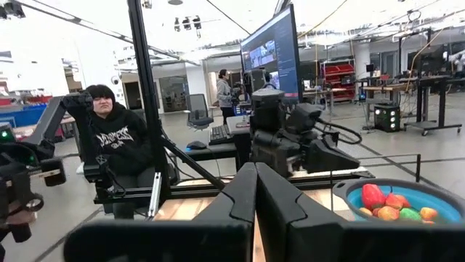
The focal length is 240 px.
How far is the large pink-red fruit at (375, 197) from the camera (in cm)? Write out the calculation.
True size ≈ 4.5 cm
Edge pixels: (362, 197), (384, 197)
Size in the image = 384 - 362 = 22 px
Distance from the camera = focal length × true size / size in the image = 240 × 4.5 / 22 = 49.1 cm
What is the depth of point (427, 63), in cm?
388.6
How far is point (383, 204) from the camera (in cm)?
50.2
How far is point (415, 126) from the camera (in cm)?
437.1
